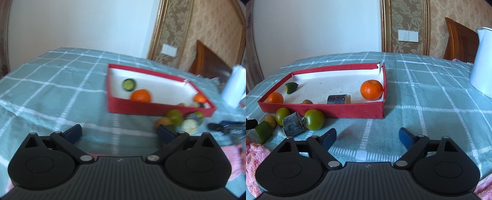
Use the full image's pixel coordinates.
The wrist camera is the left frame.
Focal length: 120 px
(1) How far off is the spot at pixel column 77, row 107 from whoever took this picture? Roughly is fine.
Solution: 20 centimetres
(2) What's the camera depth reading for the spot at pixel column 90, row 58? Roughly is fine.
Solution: 48 centimetres
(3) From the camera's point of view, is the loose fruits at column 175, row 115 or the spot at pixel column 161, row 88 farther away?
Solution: the spot at pixel column 161, row 88
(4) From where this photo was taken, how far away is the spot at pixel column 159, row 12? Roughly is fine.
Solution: 69 centimetres
